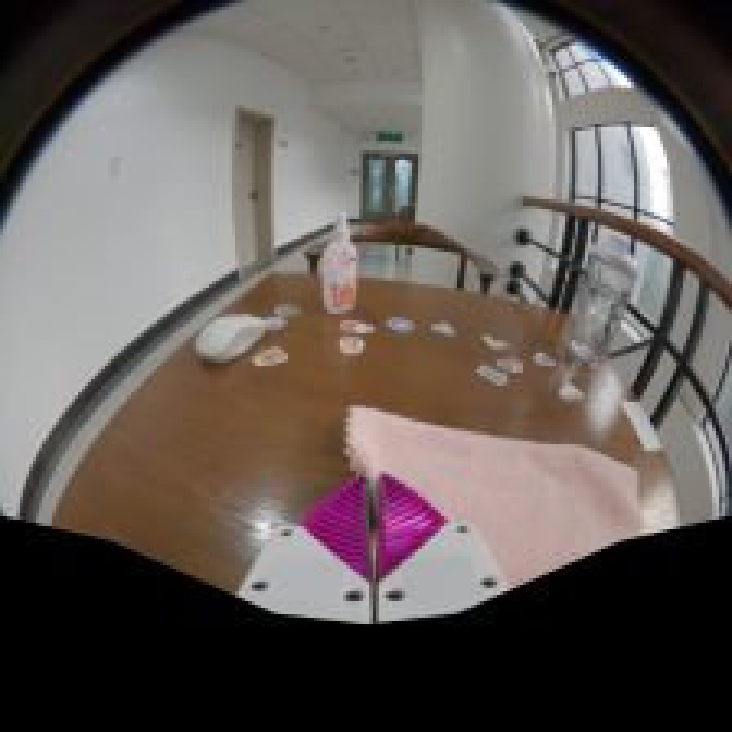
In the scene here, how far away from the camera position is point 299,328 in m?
0.41

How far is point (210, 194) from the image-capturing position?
2560 mm

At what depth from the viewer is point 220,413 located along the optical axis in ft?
0.90

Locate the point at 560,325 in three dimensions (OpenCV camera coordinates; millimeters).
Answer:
(390, -81, 474)

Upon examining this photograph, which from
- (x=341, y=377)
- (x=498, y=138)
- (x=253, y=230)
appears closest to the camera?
(x=341, y=377)

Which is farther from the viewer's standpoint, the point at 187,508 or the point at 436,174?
the point at 436,174

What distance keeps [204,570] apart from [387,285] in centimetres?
54.3

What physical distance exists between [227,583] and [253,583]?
0.14 metres

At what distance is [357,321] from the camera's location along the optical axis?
0.43 metres

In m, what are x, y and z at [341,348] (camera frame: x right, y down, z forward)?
(-0.032, -0.022, 0.371)

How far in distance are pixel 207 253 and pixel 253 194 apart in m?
1.55

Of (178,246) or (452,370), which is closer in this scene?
(452,370)

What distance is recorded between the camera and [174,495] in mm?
196

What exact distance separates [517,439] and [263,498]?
240 millimetres

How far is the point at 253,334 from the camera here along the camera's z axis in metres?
0.38

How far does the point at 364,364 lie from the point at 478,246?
5.299 feet

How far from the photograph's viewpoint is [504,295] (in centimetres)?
172.1

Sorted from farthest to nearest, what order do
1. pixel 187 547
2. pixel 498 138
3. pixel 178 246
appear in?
pixel 178 246 → pixel 498 138 → pixel 187 547

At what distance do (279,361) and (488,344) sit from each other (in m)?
0.29

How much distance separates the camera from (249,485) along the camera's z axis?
21.3cm

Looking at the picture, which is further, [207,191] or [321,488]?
[207,191]

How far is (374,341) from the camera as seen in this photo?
0.38 m

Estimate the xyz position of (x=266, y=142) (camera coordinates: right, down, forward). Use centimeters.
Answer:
(-155.0, -345.1, 317.3)
